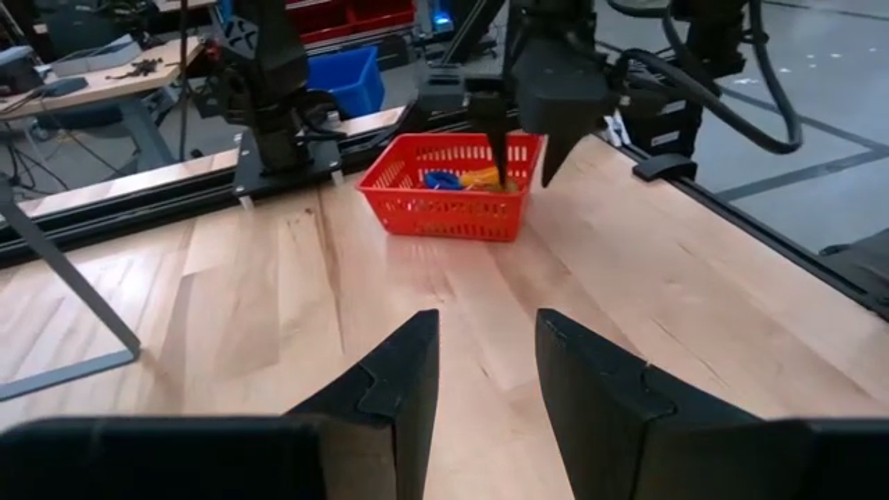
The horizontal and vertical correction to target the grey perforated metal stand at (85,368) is 30 cm left and 15 cm down.
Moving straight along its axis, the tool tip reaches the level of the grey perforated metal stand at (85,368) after 20 cm.
